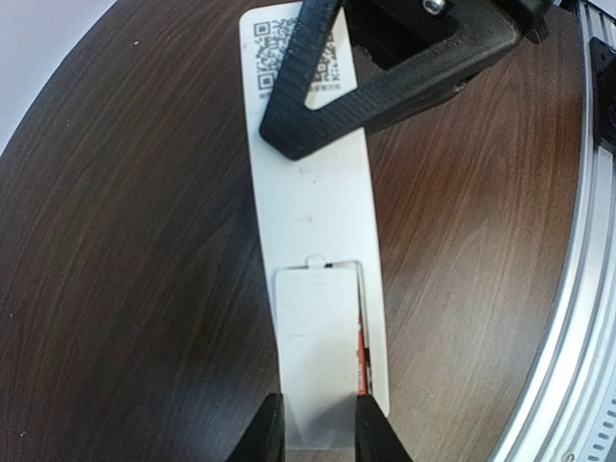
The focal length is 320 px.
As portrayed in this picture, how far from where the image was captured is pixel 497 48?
0.068 metres

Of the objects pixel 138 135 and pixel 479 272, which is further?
pixel 138 135

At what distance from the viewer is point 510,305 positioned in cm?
21.7

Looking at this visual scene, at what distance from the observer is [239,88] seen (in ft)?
0.947

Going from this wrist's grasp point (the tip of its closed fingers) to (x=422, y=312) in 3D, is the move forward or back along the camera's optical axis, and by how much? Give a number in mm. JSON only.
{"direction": "forward", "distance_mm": 131}

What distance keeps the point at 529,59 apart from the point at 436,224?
0.809 ft

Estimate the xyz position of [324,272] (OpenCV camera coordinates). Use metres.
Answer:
(0.002, 0.009, 0.092)

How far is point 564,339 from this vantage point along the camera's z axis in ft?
0.671

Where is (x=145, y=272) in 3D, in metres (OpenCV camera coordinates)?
(-0.146, 0.027, 0.251)

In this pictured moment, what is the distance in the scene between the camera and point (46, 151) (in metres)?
0.305

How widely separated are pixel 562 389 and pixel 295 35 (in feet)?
0.982

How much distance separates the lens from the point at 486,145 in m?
0.251

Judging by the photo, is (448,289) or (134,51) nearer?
(448,289)

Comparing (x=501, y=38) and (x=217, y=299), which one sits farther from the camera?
(x=217, y=299)

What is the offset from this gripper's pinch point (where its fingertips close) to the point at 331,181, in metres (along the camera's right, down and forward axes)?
(0.003, -0.070, 0.000)

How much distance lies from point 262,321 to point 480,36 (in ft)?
0.716

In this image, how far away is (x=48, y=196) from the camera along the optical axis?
0.940ft

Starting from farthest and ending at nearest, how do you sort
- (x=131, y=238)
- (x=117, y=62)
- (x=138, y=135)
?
(x=117, y=62) > (x=138, y=135) > (x=131, y=238)

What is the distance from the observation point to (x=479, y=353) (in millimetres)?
212

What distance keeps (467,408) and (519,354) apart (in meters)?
0.058

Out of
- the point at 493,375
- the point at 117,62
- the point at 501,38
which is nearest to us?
the point at 501,38

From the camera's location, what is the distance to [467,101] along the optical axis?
0.864 ft

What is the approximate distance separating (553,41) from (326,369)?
0.454 metres

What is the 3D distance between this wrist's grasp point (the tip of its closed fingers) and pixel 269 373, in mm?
142

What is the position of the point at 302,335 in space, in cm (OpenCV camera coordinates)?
(-0.4, 2.7, 9.0)

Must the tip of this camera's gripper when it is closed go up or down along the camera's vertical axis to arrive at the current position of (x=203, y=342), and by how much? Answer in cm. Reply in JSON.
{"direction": "down", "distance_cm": 2.6}

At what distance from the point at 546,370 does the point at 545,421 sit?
4.4 cm
